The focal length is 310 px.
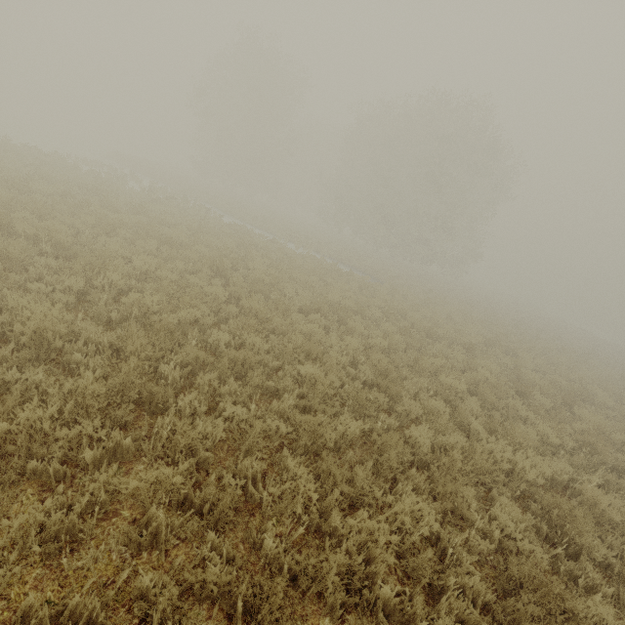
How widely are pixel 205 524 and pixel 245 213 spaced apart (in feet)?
86.6

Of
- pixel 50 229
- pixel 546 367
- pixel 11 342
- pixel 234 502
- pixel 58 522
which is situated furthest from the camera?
pixel 546 367

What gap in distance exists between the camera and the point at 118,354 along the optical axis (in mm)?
5207

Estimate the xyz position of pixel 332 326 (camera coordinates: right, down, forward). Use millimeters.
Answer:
(630, 445, 9828)

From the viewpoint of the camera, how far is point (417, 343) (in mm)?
10359

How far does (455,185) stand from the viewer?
30578 mm

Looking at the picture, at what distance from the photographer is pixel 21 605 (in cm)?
215

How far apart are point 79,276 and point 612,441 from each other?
14.0m

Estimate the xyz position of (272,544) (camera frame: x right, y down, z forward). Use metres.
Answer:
(-0.40, 2.35, 3.16)

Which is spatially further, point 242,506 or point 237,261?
point 237,261

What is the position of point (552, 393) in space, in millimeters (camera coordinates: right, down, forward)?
(8229, 2765, 10727)

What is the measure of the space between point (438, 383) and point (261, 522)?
604cm

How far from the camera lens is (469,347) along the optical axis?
12109 millimetres

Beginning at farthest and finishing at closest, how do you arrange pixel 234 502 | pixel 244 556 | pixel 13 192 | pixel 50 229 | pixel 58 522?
pixel 13 192, pixel 50 229, pixel 234 502, pixel 244 556, pixel 58 522

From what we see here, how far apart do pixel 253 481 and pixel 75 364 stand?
309 centimetres

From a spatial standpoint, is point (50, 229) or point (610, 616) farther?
point (50, 229)

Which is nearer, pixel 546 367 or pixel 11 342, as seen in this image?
pixel 11 342

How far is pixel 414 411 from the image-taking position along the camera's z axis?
6.24 m

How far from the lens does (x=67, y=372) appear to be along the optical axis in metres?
4.56

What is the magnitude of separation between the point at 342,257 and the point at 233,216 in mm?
10128
